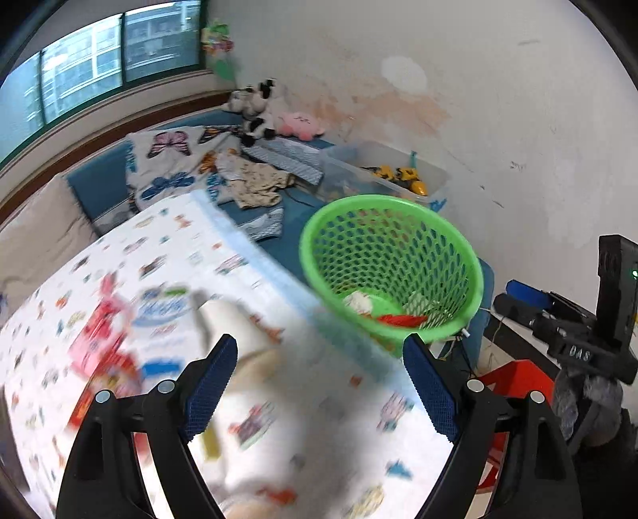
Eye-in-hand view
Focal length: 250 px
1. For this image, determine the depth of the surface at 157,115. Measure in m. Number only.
0.965
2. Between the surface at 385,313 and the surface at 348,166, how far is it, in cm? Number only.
48.3
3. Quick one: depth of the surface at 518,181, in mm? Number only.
599
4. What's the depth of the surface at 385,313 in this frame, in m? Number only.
0.533
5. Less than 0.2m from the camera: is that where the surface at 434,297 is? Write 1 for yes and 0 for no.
0
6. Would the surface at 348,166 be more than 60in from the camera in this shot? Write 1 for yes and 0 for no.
0
